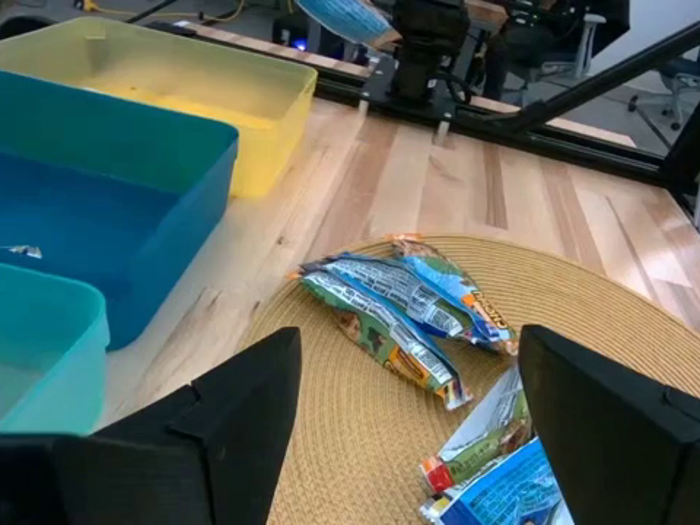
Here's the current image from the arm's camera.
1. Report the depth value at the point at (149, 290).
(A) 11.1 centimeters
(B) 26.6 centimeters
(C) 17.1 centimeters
(B) 26.6 centimeters
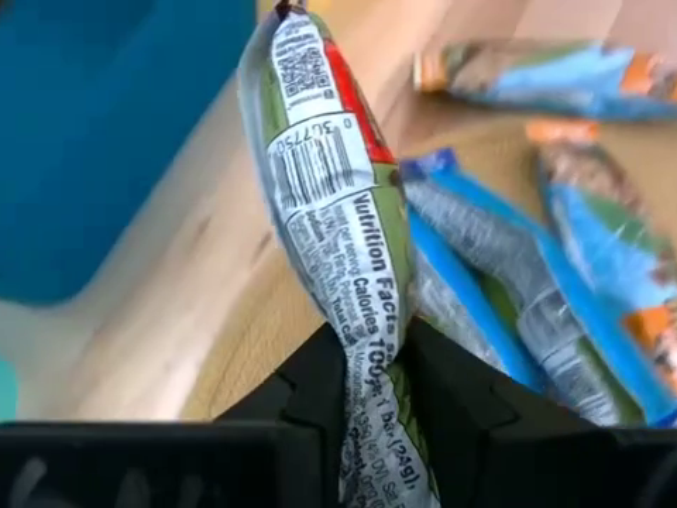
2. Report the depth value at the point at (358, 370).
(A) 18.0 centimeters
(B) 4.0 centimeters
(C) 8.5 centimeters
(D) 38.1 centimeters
(C) 8.5 centimeters
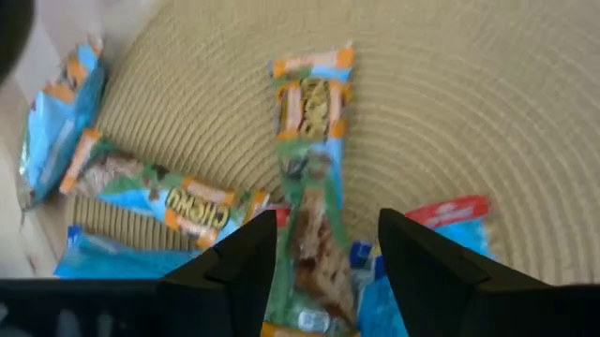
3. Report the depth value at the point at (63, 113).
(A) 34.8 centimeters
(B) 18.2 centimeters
(B) 18.2 centimeters
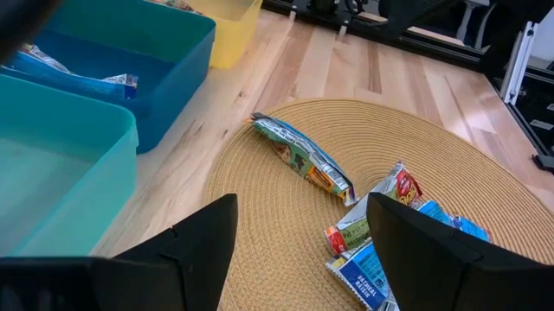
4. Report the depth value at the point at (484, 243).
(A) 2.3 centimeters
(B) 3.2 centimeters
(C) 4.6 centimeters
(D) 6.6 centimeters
(D) 6.6 centimeters
